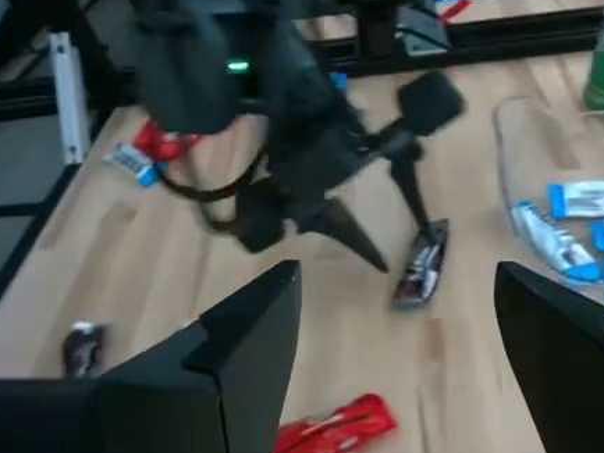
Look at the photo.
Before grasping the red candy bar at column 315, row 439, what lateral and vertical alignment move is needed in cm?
Pointing the fingers straight at the red candy bar at column 315, row 439 calls for a shift of 4.2 cm to the left and 17.2 cm down.
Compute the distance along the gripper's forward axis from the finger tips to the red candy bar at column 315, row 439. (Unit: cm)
The along-axis distance from the fingertips to the red candy bar at column 315, row 439 works out to 11.2 cm.
